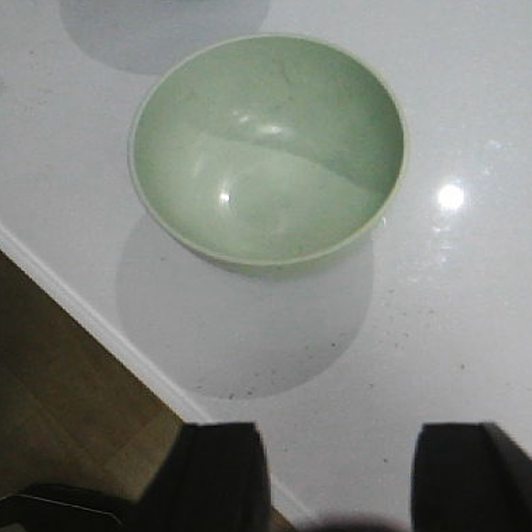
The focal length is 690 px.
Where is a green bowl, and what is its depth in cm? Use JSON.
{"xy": [267, 138], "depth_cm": 38.9}
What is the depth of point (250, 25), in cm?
44.0
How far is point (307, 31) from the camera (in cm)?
43.9
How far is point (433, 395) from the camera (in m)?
0.34
